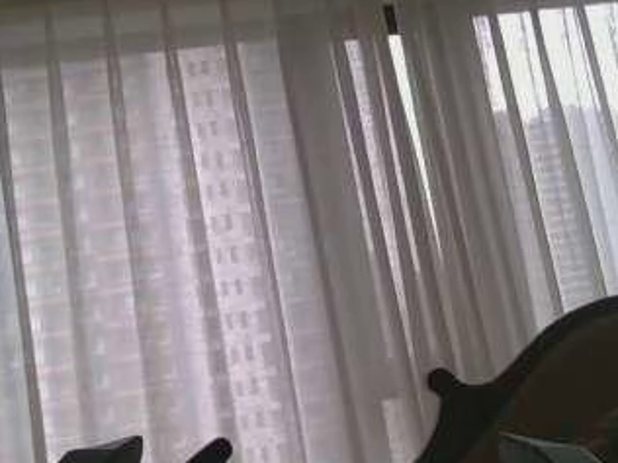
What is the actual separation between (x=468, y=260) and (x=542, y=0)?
98.6 cm

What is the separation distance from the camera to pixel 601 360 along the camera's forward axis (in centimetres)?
184.6

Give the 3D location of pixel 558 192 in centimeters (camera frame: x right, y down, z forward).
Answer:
(83.9, -13.2, 262.7)

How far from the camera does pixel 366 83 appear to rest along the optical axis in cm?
261.1

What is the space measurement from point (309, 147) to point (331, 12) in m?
0.484

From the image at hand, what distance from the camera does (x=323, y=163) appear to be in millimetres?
2523

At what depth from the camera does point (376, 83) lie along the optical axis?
2.617m

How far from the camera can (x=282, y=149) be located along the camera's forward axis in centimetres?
251.3

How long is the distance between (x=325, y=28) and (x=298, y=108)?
30.1cm

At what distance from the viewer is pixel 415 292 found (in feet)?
8.136

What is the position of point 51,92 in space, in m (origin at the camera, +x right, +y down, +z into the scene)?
(-0.824, -0.445, 2.449)

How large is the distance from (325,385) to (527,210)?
0.903 metres

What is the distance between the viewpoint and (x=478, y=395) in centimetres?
183.6

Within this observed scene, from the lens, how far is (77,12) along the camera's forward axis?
251.1 centimetres

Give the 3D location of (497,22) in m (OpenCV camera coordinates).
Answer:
(0.655, -0.729, 2.732)

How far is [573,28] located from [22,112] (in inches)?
74.81

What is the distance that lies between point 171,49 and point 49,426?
1.258 m

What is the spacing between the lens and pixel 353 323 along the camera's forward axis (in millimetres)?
2426
